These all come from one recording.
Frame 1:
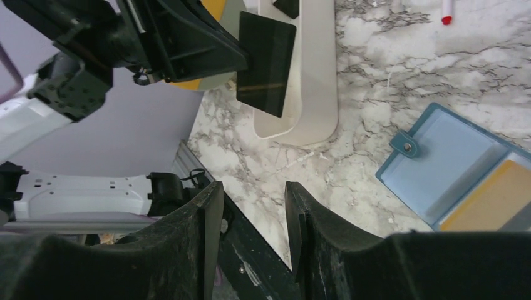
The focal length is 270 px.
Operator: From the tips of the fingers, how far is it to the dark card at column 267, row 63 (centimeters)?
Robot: 12.5 centimeters from the fingertips.
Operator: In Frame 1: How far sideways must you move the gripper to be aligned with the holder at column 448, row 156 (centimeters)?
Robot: For the holder at column 448, row 156: 18.2 centimeters right.
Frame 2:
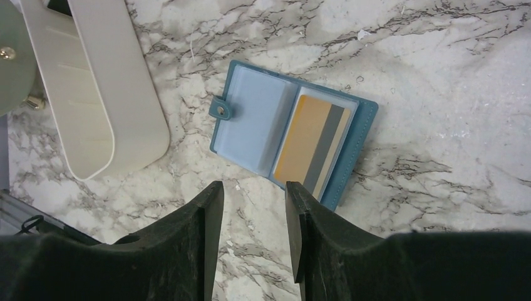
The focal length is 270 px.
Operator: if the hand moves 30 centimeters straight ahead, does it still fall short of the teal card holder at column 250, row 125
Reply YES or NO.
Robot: NO
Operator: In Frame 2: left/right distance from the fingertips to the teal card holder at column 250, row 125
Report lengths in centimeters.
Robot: My estimate is 0.9 centimeters left.
